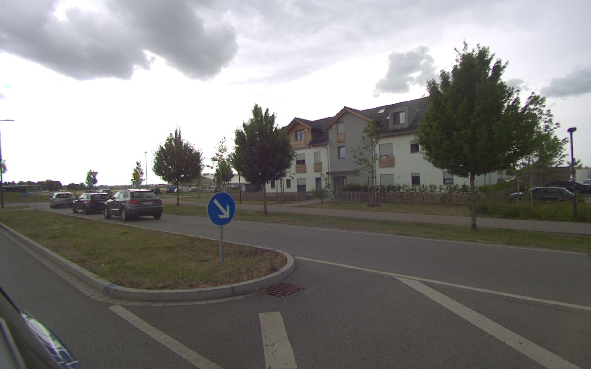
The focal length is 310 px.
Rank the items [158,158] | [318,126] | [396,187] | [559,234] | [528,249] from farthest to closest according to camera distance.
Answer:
1. [318,126]
2. [158,158]
3. [396,187]
4. [559,234]
5. [528,249]

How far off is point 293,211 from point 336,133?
14.0 m

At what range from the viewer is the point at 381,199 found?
25.6 metres

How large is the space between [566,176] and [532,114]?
2989 cm

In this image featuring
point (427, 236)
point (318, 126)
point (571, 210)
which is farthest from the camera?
point (318, 126)

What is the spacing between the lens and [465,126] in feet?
35.2

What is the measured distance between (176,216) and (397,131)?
20.6 m

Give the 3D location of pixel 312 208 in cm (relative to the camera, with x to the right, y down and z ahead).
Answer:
(170, 185, 2395)

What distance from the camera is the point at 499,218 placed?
1520 cm

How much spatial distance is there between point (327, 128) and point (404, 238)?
1032 inches

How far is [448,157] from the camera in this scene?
11.8 metres

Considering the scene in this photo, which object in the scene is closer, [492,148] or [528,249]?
[528,249]

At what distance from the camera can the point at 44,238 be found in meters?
9.14

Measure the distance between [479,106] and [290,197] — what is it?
23703 mm

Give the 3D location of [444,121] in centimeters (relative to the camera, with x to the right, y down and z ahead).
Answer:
(564, -223, 1133)

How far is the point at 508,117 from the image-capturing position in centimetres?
1008

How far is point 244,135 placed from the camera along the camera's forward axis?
18.8 meters

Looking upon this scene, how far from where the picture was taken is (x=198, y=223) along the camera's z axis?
13481 mm

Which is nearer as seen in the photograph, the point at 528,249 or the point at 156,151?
the point at 528,249

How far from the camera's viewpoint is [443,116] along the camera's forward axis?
11995mm

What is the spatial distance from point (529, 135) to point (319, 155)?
81.0 ft

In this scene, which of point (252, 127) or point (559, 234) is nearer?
point (559, 234)

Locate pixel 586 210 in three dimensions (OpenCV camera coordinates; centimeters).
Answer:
(1352, 120, 1405)
